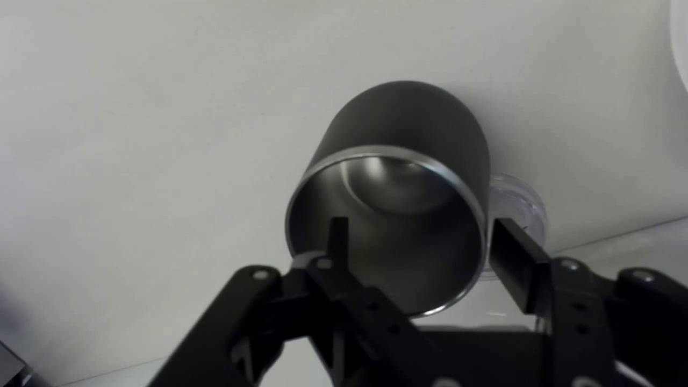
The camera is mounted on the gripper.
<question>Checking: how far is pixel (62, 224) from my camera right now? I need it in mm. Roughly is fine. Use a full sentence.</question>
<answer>The range from the camera to pixel (62, 224) is 375 millimetres.</answer>
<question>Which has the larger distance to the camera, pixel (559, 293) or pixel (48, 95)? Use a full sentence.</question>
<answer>As for pixel (559, 293) and pixel (48, 95), the farther away is pixel (48, 95).</answer>
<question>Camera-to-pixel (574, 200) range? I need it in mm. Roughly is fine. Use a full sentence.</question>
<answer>As far as I can tell, pixel (574, 200) is 243 millimetres from the camera.</answer>
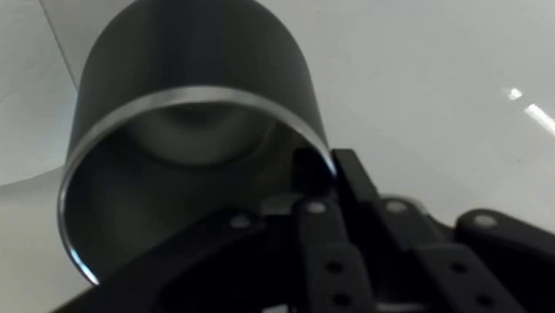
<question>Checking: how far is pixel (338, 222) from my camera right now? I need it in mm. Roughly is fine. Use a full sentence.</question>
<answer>The range from the camera to pixel (338, 222) is 125 millimetres.</answer>
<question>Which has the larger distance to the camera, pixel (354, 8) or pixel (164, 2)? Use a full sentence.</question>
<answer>As for pixel (354, 8) and pixel (164, 2), the farther away is pixel (354, 8).</answer>
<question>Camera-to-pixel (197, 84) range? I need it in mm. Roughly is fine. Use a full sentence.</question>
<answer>As far as I can tell, pixel (197, 84) is 138 millimetres from the camera.</answer>
